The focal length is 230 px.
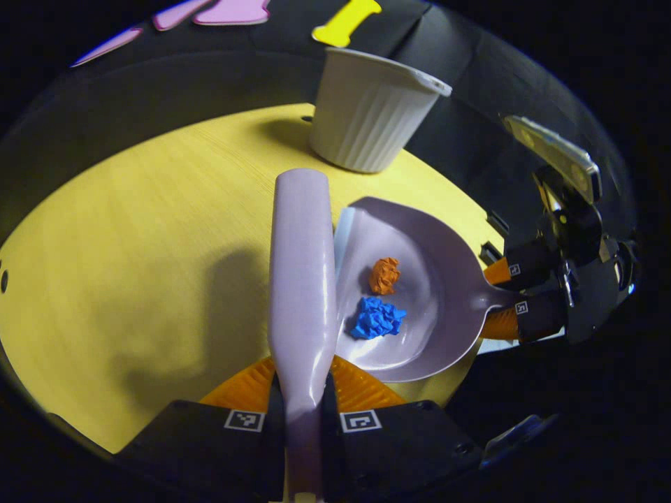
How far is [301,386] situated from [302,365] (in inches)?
0.50

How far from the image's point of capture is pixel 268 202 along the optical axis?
0.841 ft

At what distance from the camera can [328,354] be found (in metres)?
0.10

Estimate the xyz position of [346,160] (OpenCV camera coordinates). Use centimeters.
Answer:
(2.2, -16.4, 33.0)

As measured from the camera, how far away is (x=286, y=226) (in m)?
0.12

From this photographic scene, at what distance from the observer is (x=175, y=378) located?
0.13m

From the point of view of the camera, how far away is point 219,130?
1.015ft

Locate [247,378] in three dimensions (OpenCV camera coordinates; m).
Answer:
(-0.045, 0.079, 0.096)

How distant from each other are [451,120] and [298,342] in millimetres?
711

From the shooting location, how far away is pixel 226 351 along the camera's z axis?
158 mm

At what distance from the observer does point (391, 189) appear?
356 millimetres

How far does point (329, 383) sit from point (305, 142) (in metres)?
0.40

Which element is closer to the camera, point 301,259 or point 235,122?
point 301,259

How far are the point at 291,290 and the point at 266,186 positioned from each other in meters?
0.21

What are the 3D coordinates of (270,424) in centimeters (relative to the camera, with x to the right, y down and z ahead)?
(-2.2, 7.8, 6.0)

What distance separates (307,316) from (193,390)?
14.6cm

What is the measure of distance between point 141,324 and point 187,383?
77mm

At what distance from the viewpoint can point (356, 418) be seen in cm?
6.4

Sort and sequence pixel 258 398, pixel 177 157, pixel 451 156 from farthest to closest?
pixel 451 156
pixel 177 157
pixel 258 398

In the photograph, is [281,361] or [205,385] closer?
[281,361]

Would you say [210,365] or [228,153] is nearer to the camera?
[210,365]

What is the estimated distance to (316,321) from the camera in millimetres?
103

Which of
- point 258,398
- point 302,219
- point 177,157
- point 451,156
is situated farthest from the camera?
point 451,156
